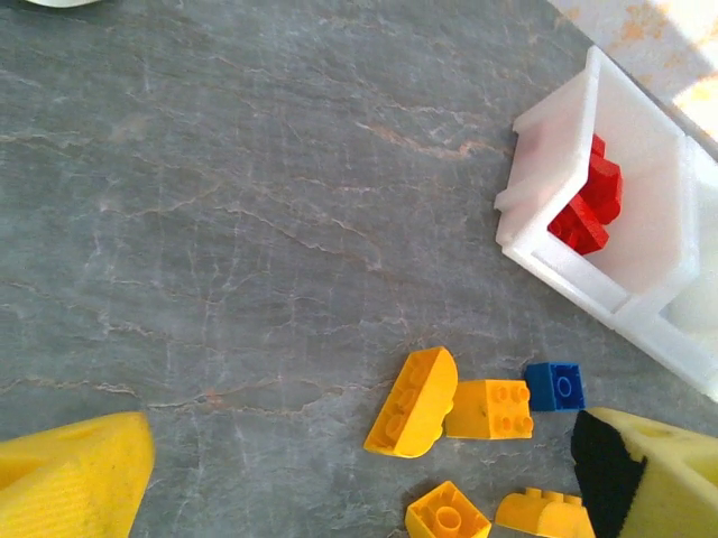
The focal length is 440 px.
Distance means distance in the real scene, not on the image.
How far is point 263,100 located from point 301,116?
0.084 feet

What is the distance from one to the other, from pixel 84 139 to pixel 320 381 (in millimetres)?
171

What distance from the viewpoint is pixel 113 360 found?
0.638ft

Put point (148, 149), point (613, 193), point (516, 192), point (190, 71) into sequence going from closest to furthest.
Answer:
1. point (148, 149)
2. point (190, 71)
3. point (516, 192)
4. point (613, 193)

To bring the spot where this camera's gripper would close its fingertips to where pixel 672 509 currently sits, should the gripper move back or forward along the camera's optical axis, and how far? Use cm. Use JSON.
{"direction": "back", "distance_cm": 2.9}

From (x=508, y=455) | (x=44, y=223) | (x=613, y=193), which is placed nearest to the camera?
(x=44, y=223)

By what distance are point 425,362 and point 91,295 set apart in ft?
0.56

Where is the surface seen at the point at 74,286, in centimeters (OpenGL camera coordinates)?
(-12.4, -0.7, -19.5)

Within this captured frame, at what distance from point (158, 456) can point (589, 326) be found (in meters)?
0.33

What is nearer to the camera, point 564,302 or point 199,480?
point 199,480

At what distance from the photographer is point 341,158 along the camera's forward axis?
288mm

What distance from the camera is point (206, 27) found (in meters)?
0.27

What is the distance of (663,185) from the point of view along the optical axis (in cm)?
35.1

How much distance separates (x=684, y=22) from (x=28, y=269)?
27.07 inches

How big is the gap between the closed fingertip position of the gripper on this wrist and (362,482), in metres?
0.16

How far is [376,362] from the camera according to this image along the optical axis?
0.26 metres

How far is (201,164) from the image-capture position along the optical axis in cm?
24.0

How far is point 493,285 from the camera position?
32.3 centimetres

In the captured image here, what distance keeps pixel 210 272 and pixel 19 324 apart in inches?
3.22

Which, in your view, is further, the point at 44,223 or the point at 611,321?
the point at 611,321

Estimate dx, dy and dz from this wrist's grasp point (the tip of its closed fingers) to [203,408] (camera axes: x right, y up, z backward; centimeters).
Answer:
(-7.2, -3.0, -11.3)

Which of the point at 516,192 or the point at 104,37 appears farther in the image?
the point at 516,192

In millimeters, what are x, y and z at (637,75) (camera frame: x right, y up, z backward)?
(376, 257, -577)

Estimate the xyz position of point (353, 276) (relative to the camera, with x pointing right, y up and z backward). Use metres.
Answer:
(0.000, -0.004, -0.267)

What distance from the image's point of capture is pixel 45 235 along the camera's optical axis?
19.5 cm

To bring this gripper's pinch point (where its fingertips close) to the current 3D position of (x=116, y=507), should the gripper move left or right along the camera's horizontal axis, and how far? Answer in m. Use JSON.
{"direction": "left", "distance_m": 0.046}

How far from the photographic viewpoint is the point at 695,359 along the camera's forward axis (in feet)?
1.16
